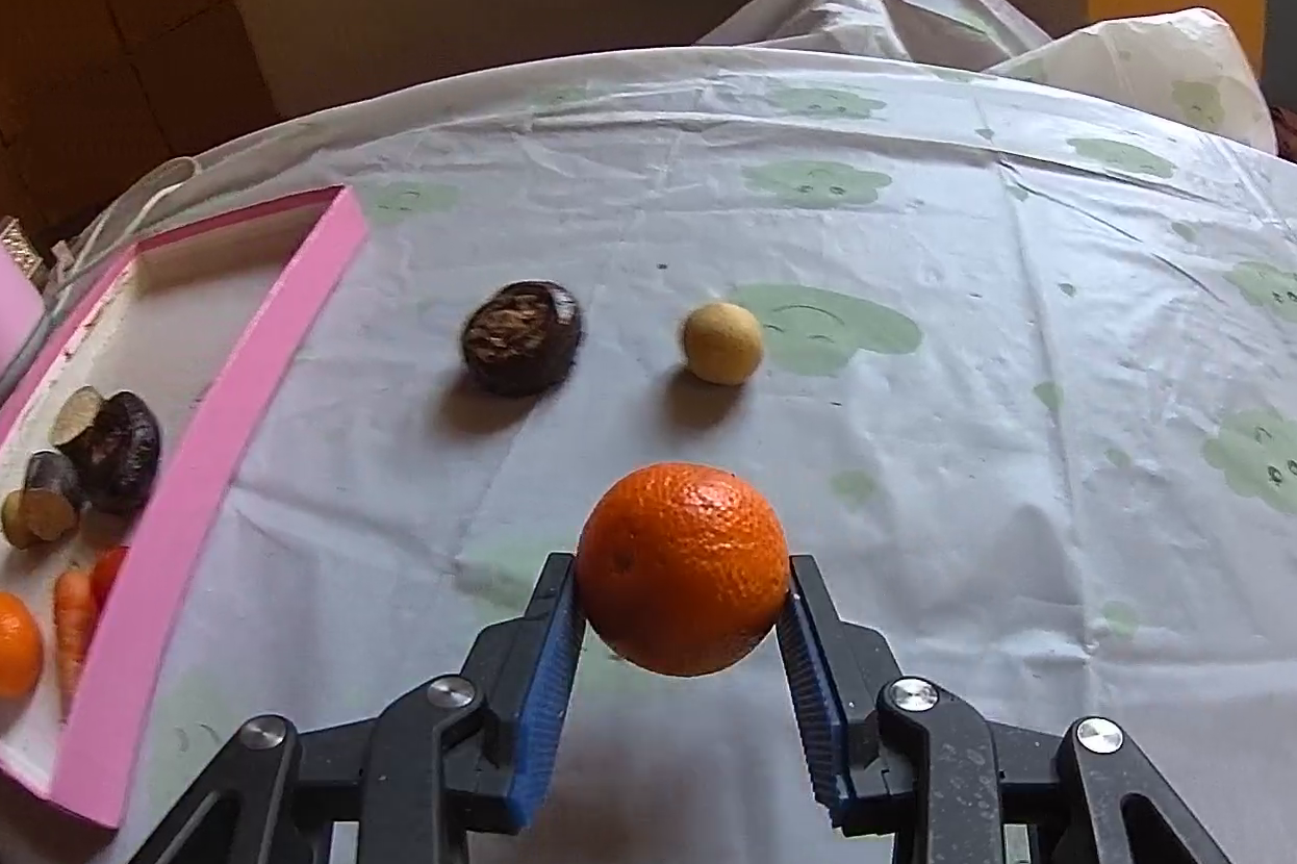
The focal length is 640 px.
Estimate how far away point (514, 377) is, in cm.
20.0
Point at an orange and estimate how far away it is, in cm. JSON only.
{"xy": [680, 566], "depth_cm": 9.9}
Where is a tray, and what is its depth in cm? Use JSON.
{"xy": [200, 318], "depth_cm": 26.9}
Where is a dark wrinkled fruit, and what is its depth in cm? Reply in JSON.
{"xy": [524, 336], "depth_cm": 20.0}
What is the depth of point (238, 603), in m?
0.16
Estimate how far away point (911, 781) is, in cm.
6.5
